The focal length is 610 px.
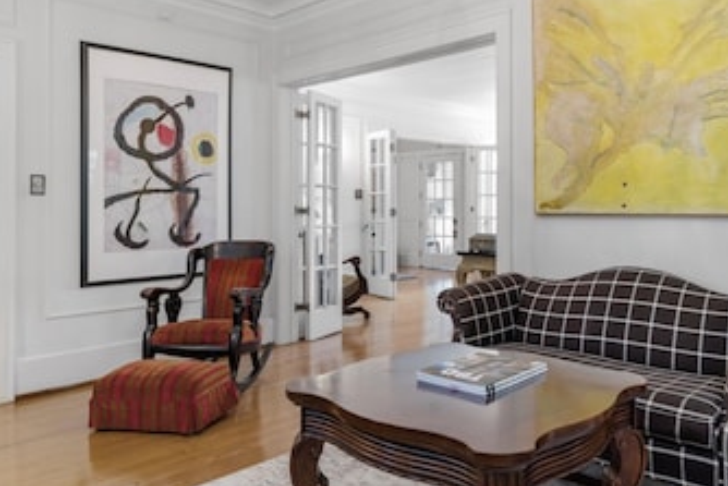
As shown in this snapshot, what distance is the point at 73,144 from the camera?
4.16 meters

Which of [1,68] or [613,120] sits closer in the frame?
[613,120]

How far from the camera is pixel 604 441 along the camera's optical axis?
5.15ft

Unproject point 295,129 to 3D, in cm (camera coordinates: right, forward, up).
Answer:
(-55, 512, 95)

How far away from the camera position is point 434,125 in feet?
30.2

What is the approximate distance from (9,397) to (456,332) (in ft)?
9.29

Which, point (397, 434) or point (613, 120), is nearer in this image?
point (397, 434)

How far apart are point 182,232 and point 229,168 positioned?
2.04 ft

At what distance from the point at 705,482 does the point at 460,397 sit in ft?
3.06

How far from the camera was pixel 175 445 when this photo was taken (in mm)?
3125

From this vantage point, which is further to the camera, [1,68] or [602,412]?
[1,68]

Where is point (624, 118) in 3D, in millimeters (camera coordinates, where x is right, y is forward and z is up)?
(1273, 2860, 607)

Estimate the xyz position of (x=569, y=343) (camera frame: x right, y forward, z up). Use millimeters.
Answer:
(969, 2815, -463)

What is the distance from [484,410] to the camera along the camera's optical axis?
1.54 metres

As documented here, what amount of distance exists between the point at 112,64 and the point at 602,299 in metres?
3.49

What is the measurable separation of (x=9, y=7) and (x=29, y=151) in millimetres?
875

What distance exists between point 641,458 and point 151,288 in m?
3.38

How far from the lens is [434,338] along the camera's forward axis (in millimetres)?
5516

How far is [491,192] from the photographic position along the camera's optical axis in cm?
1049

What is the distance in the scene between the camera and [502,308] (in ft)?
9.66

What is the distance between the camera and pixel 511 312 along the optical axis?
2991mm

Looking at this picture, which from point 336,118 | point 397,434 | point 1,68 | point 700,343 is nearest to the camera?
point 397,434

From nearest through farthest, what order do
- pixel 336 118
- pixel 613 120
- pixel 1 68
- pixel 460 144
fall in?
pixel 613 120, pixel 1 68, pixel 336 118, pixel 460 144
